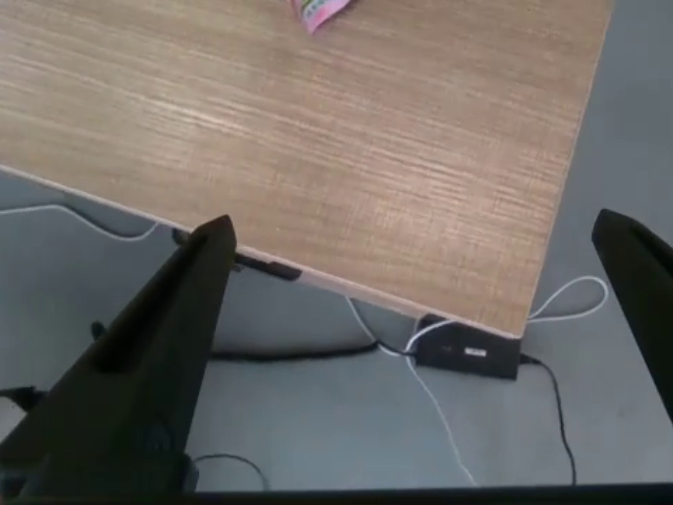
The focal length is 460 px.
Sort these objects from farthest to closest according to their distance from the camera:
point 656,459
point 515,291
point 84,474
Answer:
1. point 656,459
2. point 515,291
3. point 84,474

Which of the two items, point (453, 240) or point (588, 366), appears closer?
point (453, 240)

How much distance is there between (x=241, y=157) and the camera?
27.6cm

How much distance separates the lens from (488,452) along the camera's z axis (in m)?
0.919

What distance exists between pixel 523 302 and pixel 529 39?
0.525 ft

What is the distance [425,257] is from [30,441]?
0.213 metres

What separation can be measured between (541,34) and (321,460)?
2.988ft

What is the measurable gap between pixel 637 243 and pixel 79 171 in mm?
295

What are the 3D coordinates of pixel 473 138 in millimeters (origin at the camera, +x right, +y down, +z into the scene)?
(81, -67, 264)

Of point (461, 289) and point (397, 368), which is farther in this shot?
point (397, 368)

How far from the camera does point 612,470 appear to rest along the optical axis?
887 mm

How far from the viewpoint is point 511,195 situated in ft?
0.844

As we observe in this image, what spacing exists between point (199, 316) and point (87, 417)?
1.38 inches

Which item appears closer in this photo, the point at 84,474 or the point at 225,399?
the point at 84,474

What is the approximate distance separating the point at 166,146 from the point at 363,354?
30.36 inches

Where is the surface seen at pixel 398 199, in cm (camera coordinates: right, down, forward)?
(3.7, -3.0, 26.3)

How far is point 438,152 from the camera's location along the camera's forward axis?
10.42 inches

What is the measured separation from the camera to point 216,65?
287 mm

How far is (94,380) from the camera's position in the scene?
7.6cm

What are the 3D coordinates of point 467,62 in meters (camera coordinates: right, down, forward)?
(0.080, -0.115, 0.271)

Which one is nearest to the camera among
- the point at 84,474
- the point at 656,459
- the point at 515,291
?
the point at 84,474

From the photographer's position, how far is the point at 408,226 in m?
0.259

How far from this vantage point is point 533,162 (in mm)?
259
